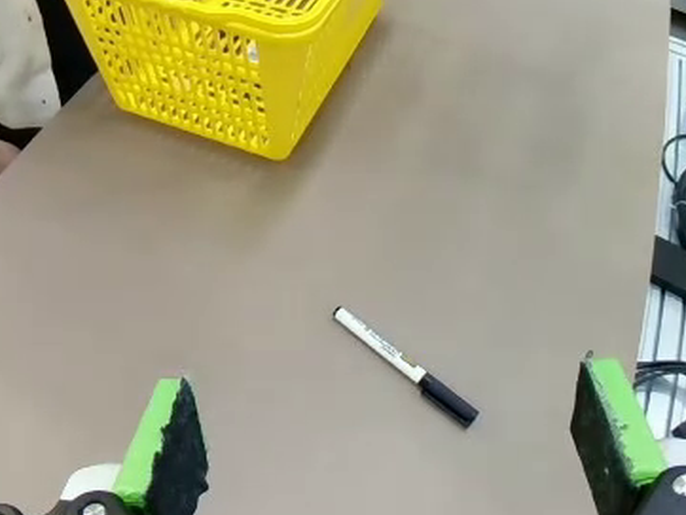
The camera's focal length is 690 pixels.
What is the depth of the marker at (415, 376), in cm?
53.7
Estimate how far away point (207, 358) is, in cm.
50.3
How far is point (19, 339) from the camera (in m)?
0.493
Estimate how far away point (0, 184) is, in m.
0.591
